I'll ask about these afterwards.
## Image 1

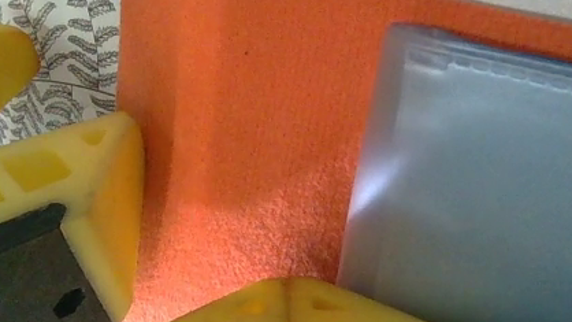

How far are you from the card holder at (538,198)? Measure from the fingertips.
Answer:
Close to 4.6 cm.
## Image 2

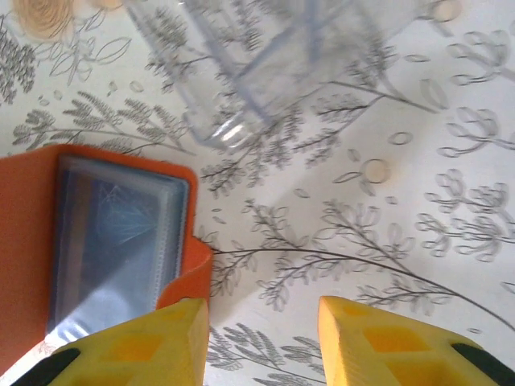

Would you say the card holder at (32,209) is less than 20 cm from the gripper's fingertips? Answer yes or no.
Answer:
yes
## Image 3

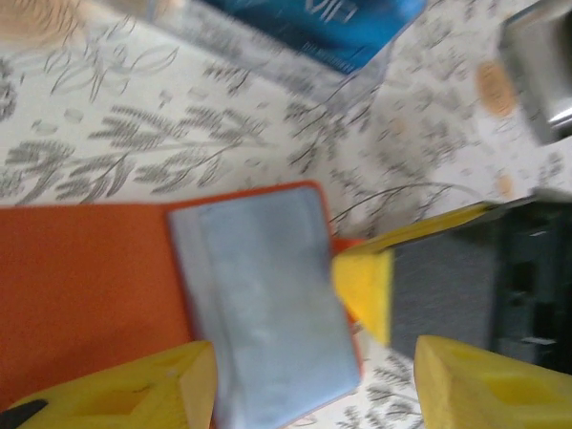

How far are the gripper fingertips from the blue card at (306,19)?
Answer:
That's about 14.0 cm.
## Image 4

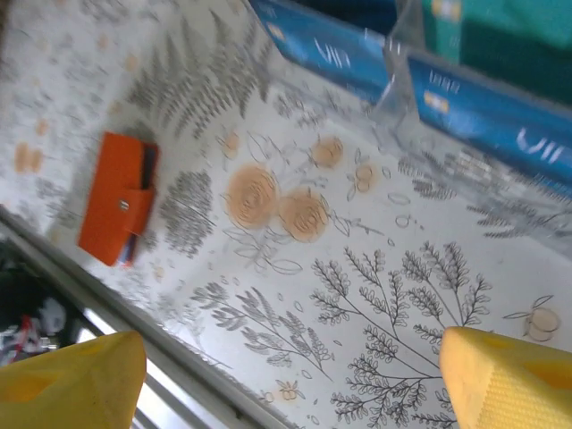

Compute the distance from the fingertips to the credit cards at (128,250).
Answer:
About 22.3 cm from the credit cards at (128,250).
